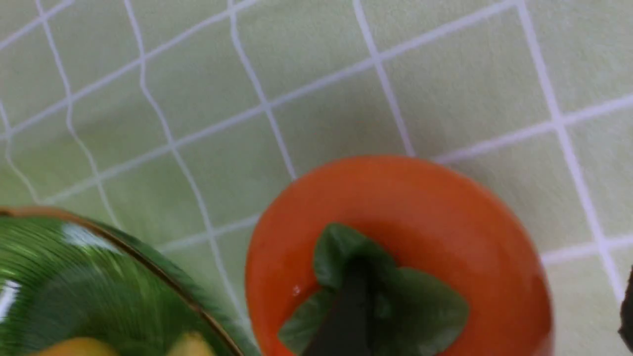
### Tell me: the green calyx @ <425, 306> or the spot at <149, 127>, which is nearer the camera?
the green calyx @ <425, 306>

### What distance is the spot at <146, 56> from the camera at?
around 20.6 centimetres

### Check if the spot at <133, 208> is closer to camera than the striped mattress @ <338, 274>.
There isn't a striped mattress in this view.

